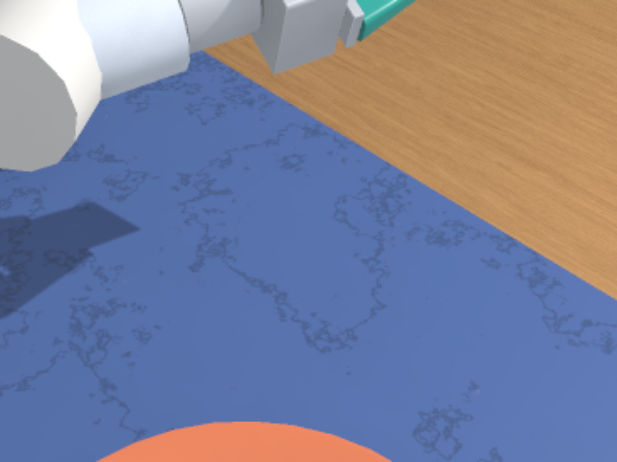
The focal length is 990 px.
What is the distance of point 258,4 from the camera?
48.9cm

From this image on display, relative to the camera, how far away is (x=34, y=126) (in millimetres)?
445

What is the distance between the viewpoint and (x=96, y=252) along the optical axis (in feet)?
1.98

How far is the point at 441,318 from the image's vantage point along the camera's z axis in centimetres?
56.9

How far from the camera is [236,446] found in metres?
0.48

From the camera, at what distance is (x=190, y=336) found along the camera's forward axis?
0.55 meters

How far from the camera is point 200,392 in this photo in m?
0.52

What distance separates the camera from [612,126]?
6.526ft
